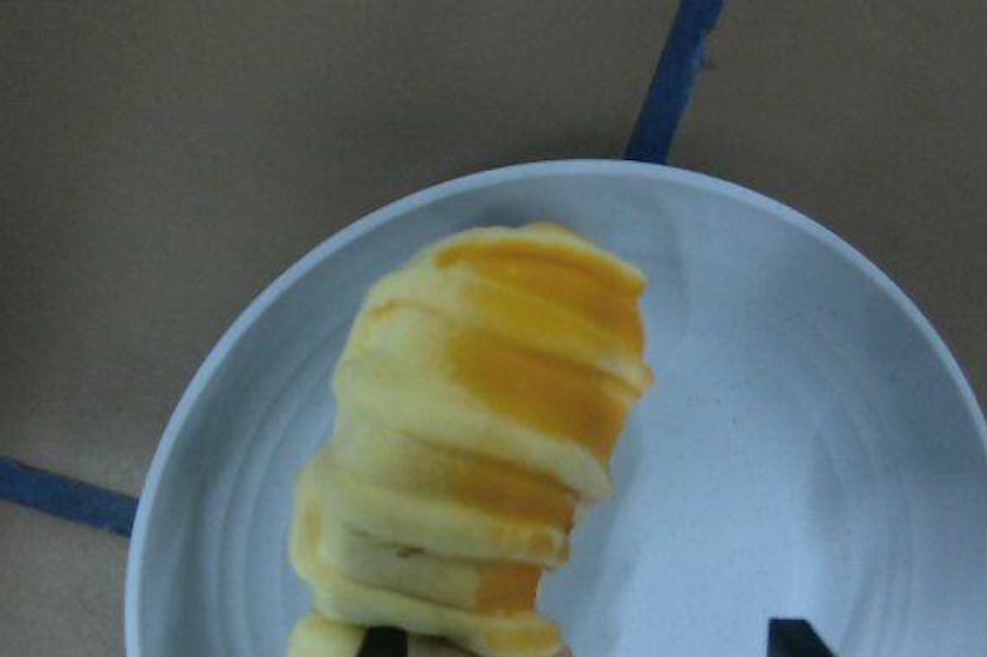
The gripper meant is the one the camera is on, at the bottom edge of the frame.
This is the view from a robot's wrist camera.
**Question:** how far forward must the claw go to be level with the blue plate at (x=829, y=386)
(in millimeters) Tell me briefly.
**Answer:** Approx. 42 mm.

**Question:** How big a vertical shift, in the gripper frame, aims the gripper at the bread at (x=472, y=471), in millimeters? Tell me briefly.
**Answer:** Approximately 40 mm up.

**Question:** alignment move for the blue plate at (x=829, y=386), in millimeters? Tell me briefly.
**Answer:** That's 63 mm right and 49 mm up.

**Question:** Tell me whether the bread at (x=472, y=471) is left or right of the end effector. Tell me briefly.
**Answer:** The answer is left.

